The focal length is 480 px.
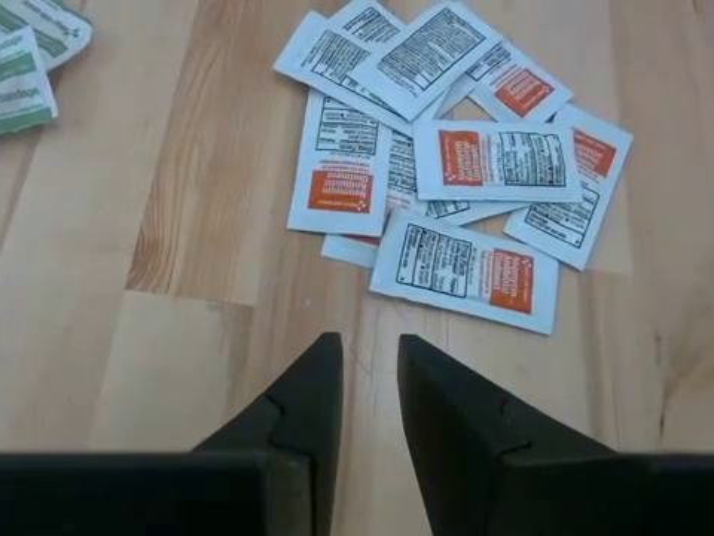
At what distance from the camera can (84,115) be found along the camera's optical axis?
0.172 meters

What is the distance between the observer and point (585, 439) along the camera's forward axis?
0.064m

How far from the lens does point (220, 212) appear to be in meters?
0.167

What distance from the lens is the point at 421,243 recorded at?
0.170 meters

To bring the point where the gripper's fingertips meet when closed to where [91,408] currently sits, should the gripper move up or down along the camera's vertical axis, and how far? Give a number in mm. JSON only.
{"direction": "down", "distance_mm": 24}

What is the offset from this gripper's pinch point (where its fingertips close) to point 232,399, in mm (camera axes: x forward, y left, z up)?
(38, 42, -22)

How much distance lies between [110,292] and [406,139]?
11.7cm

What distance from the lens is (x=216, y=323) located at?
0.507ft

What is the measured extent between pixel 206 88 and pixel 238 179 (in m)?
0.041

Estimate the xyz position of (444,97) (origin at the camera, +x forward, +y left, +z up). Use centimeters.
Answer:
(19.0, -3.3, 6.6)

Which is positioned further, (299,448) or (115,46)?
(115,46)

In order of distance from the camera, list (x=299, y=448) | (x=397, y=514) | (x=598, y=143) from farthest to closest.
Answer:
1. (x=598, y=143)
2. (x=397, y=514)
3. (x=299, y=448)

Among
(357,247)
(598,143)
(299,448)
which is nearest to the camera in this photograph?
(299,448)

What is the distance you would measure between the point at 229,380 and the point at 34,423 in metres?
0.059

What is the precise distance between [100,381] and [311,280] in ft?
0.242

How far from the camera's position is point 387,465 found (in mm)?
148

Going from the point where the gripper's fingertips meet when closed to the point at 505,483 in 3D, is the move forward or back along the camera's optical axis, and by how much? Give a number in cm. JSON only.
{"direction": "back", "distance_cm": 5.1}

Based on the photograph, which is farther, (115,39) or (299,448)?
(115,39)

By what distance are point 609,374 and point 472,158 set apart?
0.288 feet

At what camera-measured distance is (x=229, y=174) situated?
0.172 meters

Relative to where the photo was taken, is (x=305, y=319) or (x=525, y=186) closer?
(x=305, y=319)

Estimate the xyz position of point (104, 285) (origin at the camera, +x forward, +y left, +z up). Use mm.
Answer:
(154, 83, -6)

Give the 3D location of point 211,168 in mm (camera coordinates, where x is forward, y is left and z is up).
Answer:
(172, 52, 36)

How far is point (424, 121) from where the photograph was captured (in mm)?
184

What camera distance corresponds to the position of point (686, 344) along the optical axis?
17.3cm

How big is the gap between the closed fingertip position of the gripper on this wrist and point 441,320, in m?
0.060

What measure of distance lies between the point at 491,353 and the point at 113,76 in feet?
0.562
